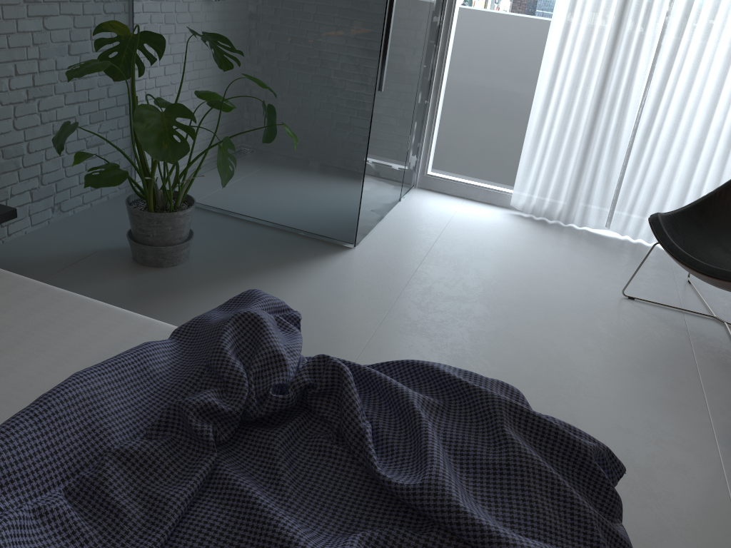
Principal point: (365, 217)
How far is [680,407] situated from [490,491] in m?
1.64

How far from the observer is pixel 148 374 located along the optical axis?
1299mm

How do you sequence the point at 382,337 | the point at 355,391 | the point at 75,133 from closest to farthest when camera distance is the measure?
the point at 355,391 < the point at 382,337 < the point at 75,133

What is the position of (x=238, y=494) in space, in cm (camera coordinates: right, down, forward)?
(-21, 46, 106)

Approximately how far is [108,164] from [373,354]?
143cm

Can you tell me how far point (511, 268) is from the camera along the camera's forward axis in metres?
3.34

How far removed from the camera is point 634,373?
255cm

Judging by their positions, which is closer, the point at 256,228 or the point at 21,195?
the point at 21,195

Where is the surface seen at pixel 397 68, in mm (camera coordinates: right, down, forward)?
(165, -775, 3283)

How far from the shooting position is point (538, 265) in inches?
134

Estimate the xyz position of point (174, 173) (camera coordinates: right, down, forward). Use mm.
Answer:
(-1082, -249, 3571)

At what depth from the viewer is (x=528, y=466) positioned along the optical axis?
1111mm

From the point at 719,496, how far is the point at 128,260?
2.47m

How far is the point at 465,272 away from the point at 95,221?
1.91m

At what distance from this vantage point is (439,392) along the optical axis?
1.31 meters

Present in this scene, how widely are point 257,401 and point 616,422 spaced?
154 cm

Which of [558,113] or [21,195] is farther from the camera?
[558,113]

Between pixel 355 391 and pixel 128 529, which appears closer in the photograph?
pixel 128 529

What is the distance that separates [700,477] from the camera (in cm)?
204

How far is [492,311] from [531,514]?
6.09 ft

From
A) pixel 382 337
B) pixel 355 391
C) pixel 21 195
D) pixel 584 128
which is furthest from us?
pixel 584 128

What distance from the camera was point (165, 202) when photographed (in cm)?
288

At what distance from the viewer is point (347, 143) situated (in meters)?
3.16
